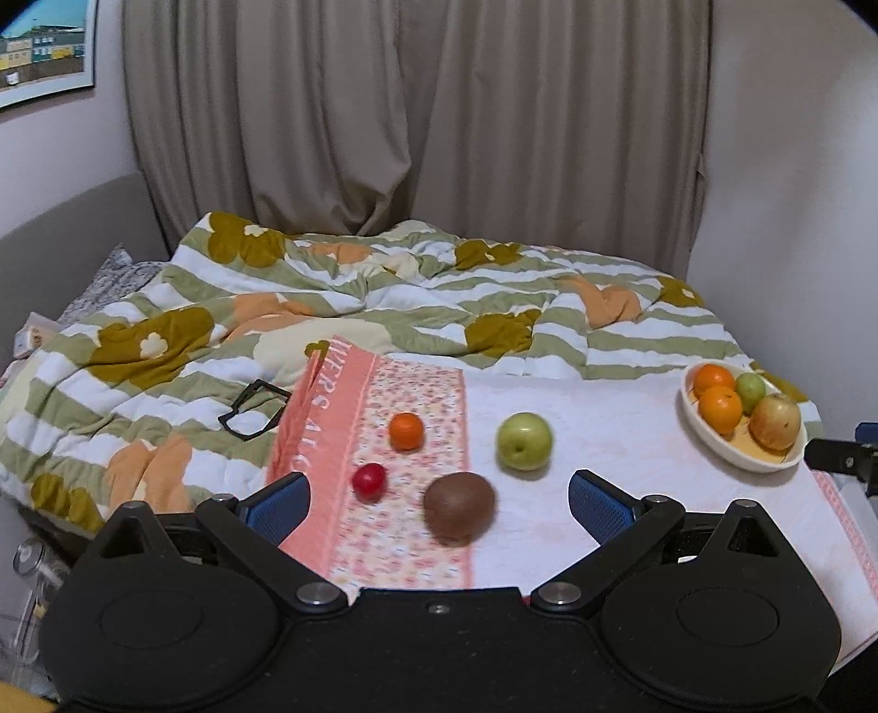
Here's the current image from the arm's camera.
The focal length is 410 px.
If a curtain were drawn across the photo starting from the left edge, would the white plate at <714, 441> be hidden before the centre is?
no
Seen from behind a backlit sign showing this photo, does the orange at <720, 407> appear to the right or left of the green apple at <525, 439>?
left
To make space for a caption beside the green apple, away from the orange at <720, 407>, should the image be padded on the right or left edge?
left
